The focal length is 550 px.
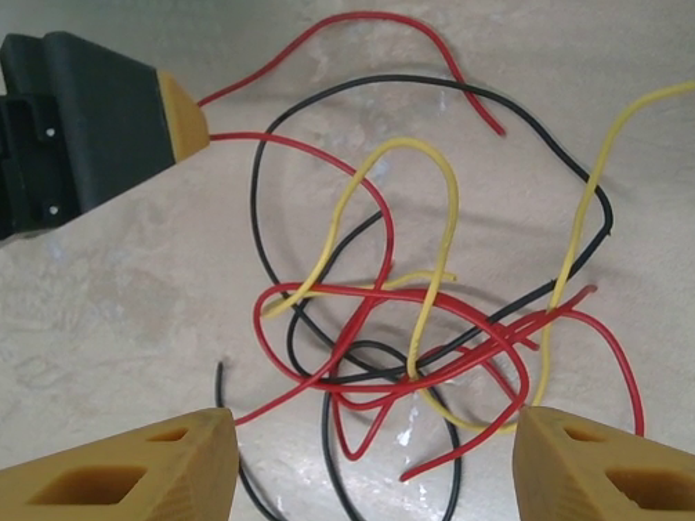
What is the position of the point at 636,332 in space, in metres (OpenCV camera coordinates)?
(0.120, 0.030, 0.221)

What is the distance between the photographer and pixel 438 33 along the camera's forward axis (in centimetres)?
26.0

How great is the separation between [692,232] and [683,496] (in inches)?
7.07

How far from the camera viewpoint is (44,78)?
0.176m

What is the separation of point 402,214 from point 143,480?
0.206 m

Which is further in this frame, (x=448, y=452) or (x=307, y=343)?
(x=307, y=343)

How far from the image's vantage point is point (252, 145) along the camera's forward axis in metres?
0.300

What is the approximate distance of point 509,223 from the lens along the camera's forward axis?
24.3cm

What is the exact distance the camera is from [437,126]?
0.259m

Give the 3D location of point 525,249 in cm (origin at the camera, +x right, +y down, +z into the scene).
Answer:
(8.0, -0.5, 24.0)

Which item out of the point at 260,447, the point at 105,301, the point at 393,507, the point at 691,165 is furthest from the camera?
the point at 105,301

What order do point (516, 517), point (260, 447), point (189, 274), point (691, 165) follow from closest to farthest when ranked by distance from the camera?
1. point (691, 165)
2. point (516, 517)
3. point (260, 447)
4. point (189, 274)

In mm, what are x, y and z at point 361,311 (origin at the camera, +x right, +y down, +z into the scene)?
(7, 25, 266)

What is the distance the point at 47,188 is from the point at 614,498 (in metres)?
0.179

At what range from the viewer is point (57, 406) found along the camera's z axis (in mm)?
347

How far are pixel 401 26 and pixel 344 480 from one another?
0.226 m

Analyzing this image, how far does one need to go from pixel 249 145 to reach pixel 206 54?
0.213 feet

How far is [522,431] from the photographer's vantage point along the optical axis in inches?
3.52

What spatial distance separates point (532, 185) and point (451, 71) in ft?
0.224

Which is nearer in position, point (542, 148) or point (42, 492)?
point (42, 492)

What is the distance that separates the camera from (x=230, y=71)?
0.308 metres

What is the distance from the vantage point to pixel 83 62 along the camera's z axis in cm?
17.9

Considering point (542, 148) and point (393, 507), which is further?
point (393, 507)
